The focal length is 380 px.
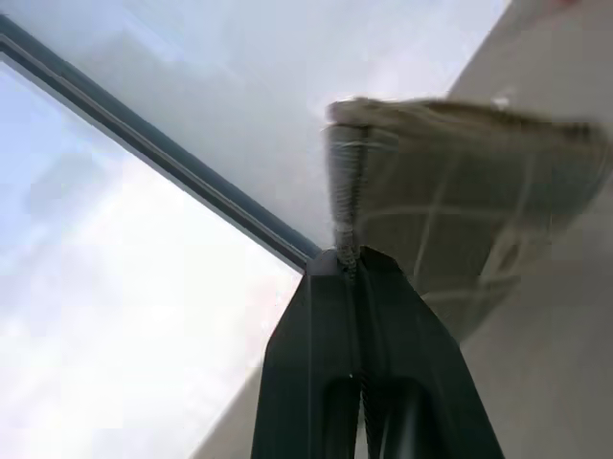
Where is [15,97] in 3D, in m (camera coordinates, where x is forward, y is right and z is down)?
(0.578, -0.458, -0.211)

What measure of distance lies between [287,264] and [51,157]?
0.427 metres

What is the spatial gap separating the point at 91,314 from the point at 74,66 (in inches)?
16.62

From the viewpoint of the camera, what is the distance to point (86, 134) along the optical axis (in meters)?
0.608

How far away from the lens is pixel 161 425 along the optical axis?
651 mm

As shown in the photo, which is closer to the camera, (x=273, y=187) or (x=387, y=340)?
(x=387, y=340)

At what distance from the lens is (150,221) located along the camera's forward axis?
0.637m

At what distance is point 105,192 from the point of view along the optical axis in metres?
0.618

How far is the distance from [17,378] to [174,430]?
10.52 inches

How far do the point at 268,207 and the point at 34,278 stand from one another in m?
0.402

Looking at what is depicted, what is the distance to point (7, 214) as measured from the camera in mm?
585

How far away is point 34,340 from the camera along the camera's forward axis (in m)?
0.603

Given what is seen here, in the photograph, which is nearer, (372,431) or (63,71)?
(372,431)

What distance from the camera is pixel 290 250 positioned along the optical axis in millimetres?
703

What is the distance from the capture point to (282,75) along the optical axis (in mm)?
694

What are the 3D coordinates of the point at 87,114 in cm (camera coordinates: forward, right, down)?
(62.1, -37.0, -19.7)

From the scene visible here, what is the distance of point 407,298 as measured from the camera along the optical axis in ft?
0.232

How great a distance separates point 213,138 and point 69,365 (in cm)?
45.7

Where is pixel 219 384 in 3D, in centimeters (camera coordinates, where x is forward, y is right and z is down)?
(67.1, -16.0, 27.4)

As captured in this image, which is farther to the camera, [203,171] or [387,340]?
[203,171]

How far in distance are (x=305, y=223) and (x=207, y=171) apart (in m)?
0.205
